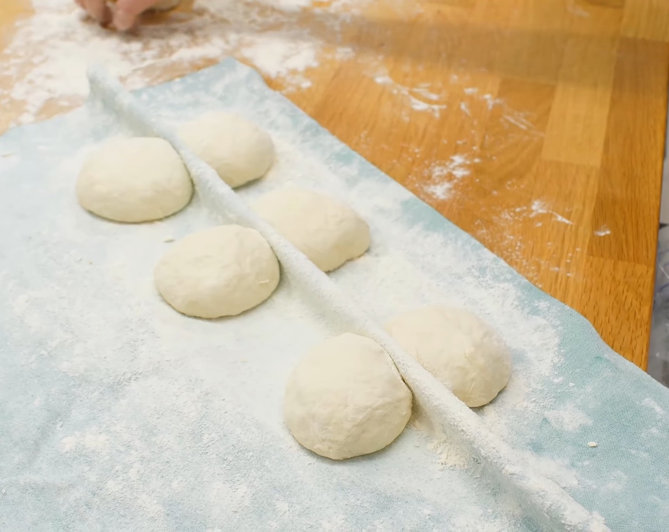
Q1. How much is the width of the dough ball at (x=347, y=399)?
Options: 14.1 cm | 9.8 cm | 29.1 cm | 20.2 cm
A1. 9.8 cm

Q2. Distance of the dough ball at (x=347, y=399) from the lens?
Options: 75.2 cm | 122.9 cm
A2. 75.2 cm

